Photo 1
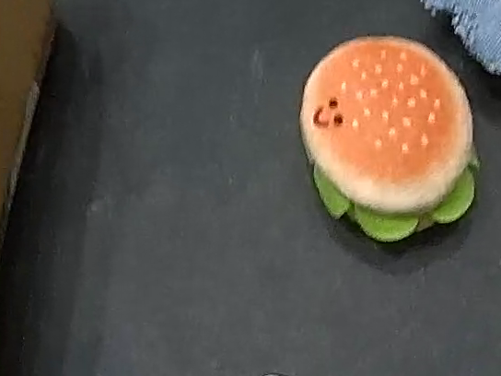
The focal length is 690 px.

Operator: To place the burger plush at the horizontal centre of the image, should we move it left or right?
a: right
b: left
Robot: b: left
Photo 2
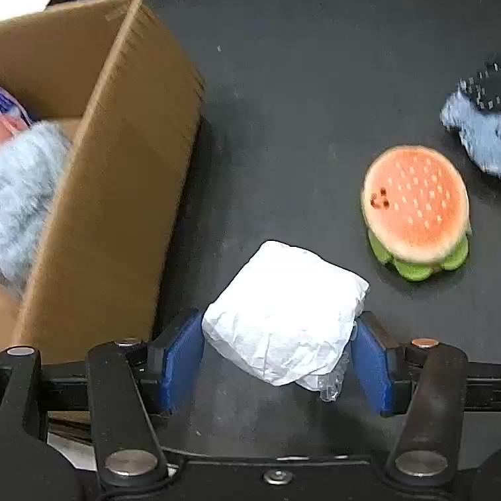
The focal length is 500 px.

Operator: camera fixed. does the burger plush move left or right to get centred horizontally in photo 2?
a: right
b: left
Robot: b: left
